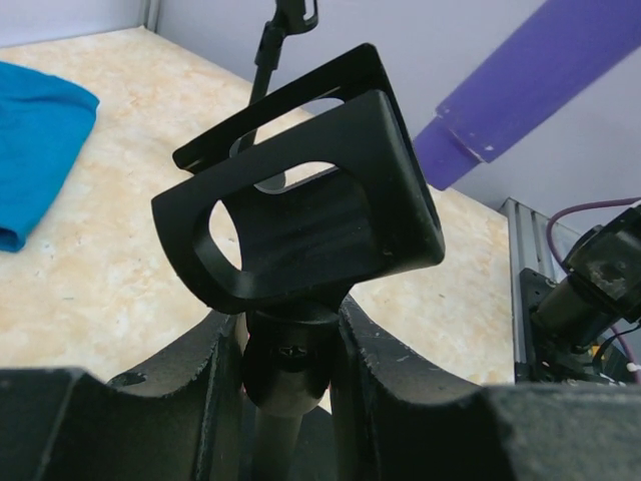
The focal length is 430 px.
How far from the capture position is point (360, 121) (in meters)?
0.07

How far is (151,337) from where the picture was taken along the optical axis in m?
0.31

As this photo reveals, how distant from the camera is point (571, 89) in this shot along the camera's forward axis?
0.15 meters

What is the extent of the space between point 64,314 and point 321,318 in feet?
0.86

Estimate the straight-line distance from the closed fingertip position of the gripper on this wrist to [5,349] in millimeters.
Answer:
223

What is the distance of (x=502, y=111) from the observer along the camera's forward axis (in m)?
0.16

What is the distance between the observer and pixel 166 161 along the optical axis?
1.548 feet

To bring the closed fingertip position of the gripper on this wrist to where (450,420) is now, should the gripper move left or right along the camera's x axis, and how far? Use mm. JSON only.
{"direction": "right", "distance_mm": 25}

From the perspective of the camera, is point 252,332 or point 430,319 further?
point 430,319

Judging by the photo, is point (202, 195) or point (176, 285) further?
point (176, 285)

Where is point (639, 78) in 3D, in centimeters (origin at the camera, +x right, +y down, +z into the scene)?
(43.5, -22.1, 62.1)

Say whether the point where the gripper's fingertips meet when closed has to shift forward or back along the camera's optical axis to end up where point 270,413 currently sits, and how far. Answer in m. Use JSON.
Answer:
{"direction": "back", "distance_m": 0.031}

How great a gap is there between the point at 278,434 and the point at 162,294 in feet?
0.80

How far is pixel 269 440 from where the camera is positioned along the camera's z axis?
12.4cm

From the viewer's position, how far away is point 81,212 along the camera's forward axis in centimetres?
36.6

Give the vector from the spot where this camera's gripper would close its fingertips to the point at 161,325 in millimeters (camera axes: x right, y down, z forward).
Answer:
(-108, 44, 168)

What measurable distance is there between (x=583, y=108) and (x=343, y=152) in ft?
2.35

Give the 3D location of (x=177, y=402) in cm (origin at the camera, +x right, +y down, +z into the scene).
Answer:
(-2.0, 2.3, 6.0)

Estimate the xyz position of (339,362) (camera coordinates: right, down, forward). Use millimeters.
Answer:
(4, 31, 111)

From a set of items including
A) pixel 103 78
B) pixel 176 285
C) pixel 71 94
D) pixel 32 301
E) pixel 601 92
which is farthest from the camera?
pixel 601 92

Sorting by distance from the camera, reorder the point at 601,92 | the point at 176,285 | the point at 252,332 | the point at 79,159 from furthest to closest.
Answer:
the point at 601,92 → the point at 79,159 → the point at 176,285 → the point at 252,332

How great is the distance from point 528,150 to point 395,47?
0.881 feet

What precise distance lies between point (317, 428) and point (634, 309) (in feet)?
1.10

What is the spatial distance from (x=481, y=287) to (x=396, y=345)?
462 millimetres

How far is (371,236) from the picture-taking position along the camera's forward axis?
8.3cm

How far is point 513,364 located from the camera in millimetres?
445

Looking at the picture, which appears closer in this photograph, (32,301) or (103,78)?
(32,301)
